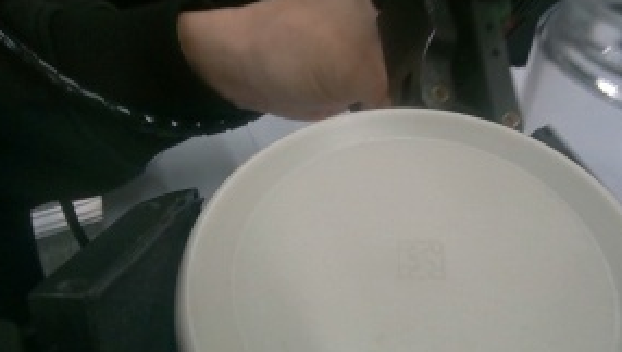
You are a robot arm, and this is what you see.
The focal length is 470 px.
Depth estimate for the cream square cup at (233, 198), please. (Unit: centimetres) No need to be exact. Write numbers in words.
no cream square cup in view

How far from the camera would you say the lid at (429, 274) is (centimetres)? No need to be exact. Write numbers in words.
seven centimetres

